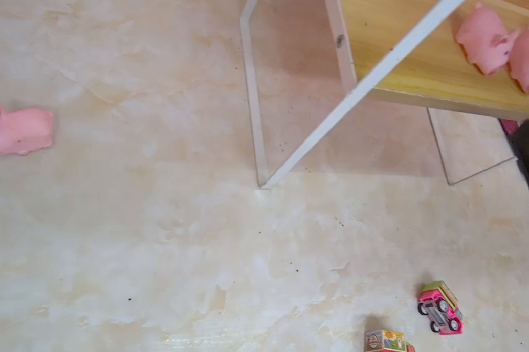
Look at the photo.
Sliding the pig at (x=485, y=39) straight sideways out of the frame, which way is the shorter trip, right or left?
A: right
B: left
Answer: A
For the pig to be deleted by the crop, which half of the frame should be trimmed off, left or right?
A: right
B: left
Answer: A
